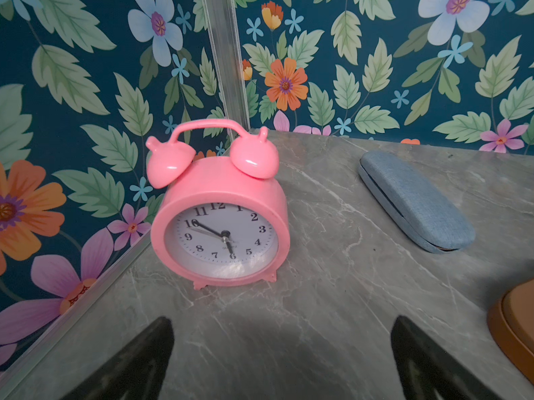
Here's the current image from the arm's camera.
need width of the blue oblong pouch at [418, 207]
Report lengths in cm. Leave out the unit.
5.9

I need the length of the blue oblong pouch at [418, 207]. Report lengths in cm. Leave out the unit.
15.4

